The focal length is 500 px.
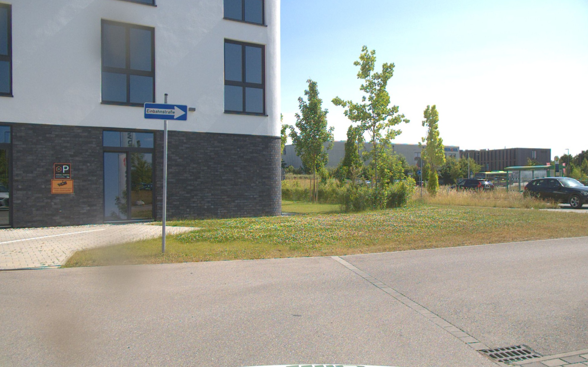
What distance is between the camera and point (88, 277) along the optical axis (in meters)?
7.50

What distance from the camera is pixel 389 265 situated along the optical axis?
8.51 meters

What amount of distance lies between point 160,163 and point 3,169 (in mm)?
4463

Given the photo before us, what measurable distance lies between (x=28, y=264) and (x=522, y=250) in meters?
9.02

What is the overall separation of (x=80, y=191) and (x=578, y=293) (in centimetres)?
1349

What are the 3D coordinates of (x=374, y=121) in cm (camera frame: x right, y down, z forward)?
(355, -261, 2181)

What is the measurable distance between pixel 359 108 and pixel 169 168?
30.1 ft

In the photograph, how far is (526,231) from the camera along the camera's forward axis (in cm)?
1203

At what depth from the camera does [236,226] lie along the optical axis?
1406 cm

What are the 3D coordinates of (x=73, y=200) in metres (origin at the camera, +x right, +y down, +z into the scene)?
(-6.66, 0.49, 15.09)

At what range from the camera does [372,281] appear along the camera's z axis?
7385mm

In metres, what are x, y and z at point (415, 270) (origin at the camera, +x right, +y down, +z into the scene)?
(1.97, 1.34, 8.08)

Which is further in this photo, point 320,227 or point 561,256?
point 320,227

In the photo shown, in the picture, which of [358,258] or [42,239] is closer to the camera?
[358,258]

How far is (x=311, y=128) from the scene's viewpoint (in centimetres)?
2744

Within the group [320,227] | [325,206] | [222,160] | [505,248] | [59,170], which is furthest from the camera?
[325,206]

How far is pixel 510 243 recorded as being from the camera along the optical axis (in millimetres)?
10552

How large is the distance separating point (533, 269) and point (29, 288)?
748 centimetres

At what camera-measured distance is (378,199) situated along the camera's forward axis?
20.8 m

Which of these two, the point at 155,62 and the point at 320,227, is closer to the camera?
the point at 320,227

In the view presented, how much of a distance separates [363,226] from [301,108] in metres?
15.7

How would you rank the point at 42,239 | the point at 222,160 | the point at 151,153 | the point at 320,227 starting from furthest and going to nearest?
the point at 222,160
the point at 151,153
the point at 320,227
the point at 42,239

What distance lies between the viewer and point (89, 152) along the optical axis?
1529cm
